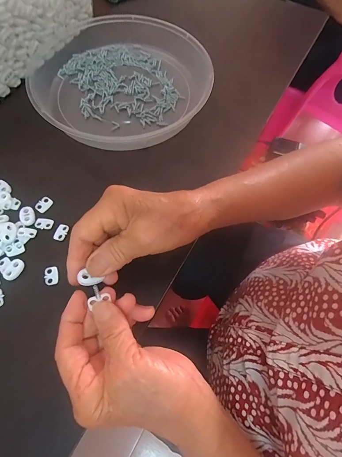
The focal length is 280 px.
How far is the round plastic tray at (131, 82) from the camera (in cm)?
38.9
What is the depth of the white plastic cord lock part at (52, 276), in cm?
28.8
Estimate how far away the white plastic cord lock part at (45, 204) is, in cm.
32.1
